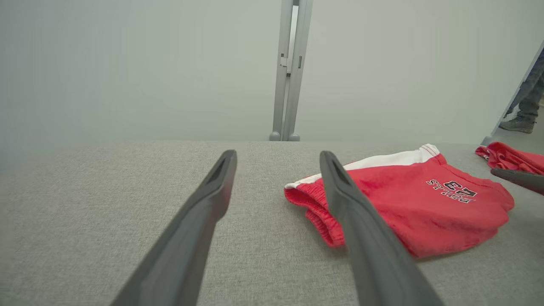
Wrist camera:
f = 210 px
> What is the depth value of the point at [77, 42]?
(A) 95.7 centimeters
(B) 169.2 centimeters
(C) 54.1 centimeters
(C) 54.1 centimeters
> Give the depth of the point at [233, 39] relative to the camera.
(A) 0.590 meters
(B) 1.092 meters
(A) 0.590 meters
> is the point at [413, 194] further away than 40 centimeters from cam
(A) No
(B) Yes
(A) No
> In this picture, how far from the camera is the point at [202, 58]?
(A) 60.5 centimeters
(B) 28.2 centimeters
(A) 60.5 centimeters
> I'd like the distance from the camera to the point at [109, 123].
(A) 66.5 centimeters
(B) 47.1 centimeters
(A) 66.5 centimeters
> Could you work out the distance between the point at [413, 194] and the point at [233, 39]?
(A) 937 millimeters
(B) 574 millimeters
(B) 574 millimeters
